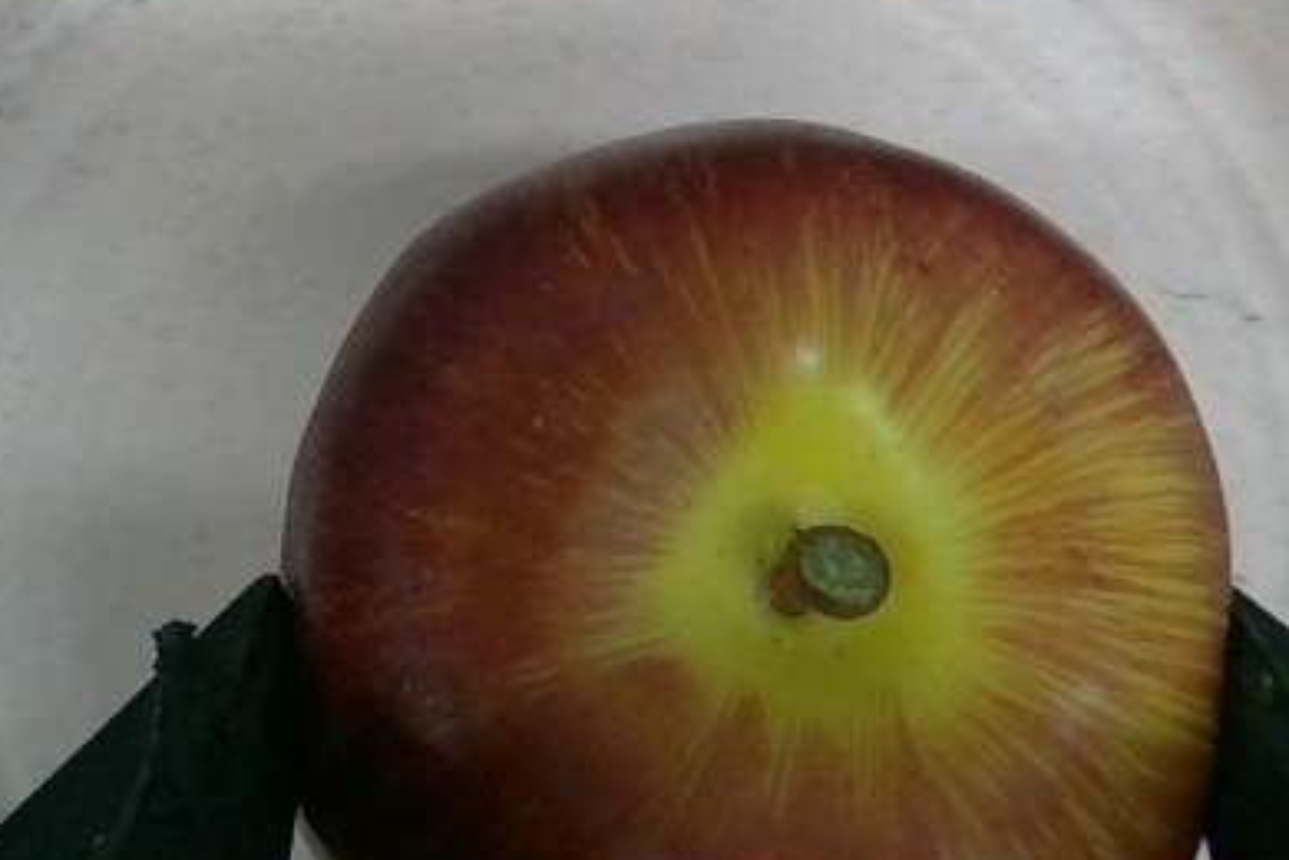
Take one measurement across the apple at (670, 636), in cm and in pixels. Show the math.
True span ≈ 6.5 cm
Edge pixels: (302, 636), (1224, 636)
Span in the image = 1224 - 302 = 922 px
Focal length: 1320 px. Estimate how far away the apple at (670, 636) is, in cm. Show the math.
Depth = focal length · true span / span in the image = 1320 · 6.5 / 922 = 9.3 cm
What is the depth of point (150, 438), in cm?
15.3
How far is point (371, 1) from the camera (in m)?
0.163
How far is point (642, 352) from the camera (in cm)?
8.9
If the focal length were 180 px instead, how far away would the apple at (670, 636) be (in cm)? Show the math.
Depth = focal length · true span / span in the image = 180 · 6.5 / 922 = 1.3 cm
